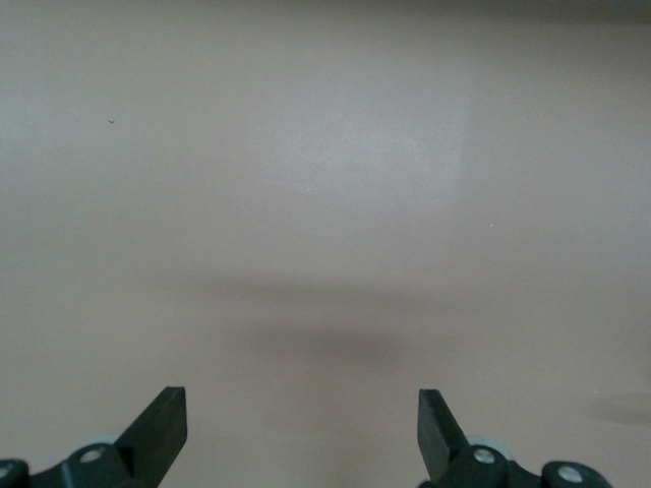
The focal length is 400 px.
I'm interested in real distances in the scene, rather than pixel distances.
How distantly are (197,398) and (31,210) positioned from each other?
393 millimetres

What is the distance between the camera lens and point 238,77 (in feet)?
1.871

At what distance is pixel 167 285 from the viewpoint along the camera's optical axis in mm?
613

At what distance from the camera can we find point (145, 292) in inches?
24.26

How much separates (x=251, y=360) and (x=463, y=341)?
13.02 inches

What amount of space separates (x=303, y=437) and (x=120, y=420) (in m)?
0.303

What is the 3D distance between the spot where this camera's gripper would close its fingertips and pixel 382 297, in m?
0.447

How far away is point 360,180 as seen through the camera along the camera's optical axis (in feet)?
1.907

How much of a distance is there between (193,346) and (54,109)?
0.417 m

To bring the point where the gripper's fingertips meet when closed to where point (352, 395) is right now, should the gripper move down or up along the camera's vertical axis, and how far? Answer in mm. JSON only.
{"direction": "down", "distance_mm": 171}

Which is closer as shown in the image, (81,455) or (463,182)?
(81,455)

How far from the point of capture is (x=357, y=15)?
1.816ft

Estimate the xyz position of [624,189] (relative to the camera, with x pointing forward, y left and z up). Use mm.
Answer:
(567, -429, 85)

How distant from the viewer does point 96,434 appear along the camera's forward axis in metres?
0.649

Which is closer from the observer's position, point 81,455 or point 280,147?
point 81,455

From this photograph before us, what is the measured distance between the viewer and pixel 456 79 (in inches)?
21.98

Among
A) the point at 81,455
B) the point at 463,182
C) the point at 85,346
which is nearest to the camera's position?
the point at 81,455

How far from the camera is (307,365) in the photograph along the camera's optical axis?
619 millimetres

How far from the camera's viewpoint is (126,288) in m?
0.617

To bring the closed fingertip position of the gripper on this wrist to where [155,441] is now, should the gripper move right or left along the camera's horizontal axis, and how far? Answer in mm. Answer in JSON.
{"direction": "left", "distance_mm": 45}

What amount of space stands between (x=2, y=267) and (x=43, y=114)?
0.251 meters

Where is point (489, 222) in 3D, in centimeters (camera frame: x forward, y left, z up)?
(58.1, -23.8, 3.9)

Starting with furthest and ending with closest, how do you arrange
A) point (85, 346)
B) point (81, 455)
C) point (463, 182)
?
1. point (85, 346)
2. point (463, 182)
3. point (81, 455)

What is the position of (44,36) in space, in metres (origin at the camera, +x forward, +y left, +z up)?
(0.575, 0.417, 0.312)

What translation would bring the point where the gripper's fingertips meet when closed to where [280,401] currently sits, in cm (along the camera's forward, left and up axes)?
(46.4, 6.7, -18.2)

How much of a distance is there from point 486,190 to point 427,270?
146 millimetres
